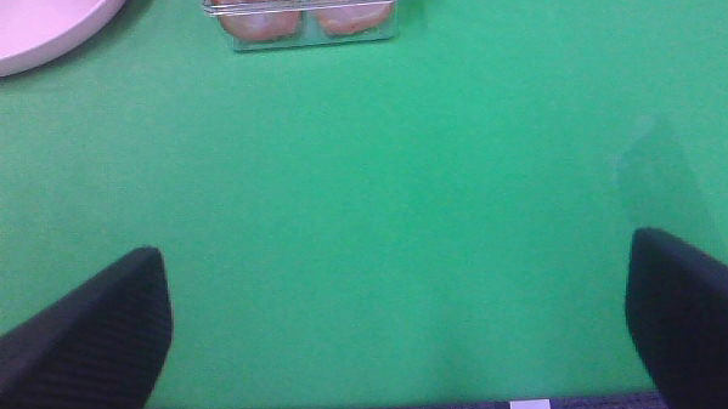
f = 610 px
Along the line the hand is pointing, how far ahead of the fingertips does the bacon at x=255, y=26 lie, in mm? 315 mm
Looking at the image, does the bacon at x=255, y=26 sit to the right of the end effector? no
